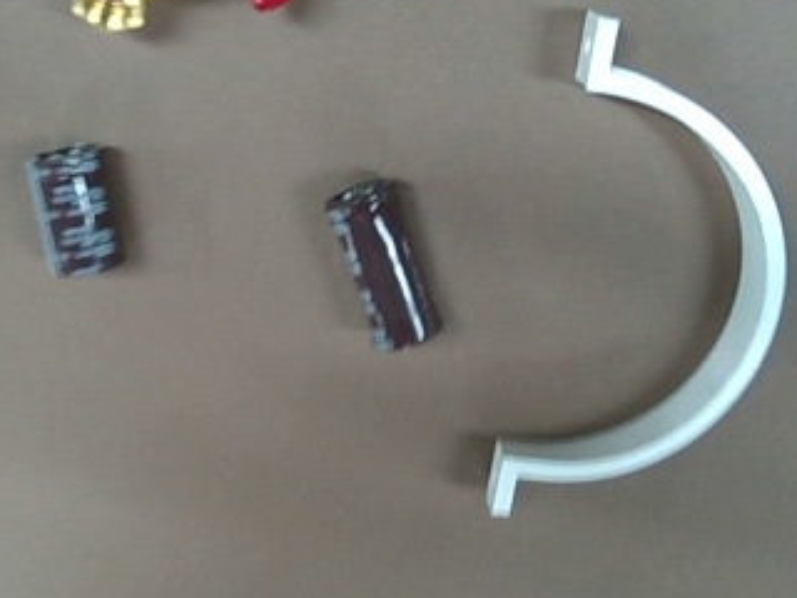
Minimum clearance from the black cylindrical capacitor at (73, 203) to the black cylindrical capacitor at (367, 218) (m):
0.08
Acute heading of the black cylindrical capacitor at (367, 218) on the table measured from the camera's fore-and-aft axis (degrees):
17
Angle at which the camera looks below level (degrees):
71
